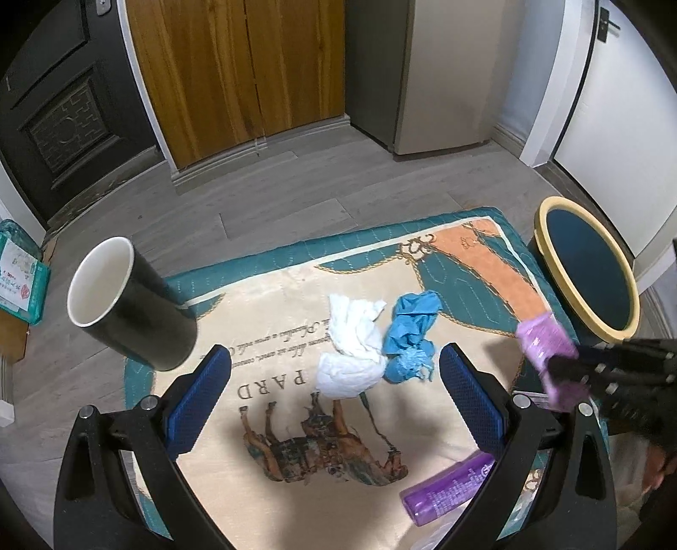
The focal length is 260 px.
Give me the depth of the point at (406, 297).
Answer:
The camera is 22.3 centimetres from the point at (406, 297).
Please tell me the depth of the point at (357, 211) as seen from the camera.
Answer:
Depth: 64.8 centimetres.
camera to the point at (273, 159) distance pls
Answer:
Its depth is about 78.8 centimetres.
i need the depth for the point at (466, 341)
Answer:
Close to 22.6 centimetres.
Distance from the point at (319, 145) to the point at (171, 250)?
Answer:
Estimated: 59.3 centimetres.
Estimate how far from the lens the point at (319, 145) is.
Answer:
The depth is 82.9 centimetres.
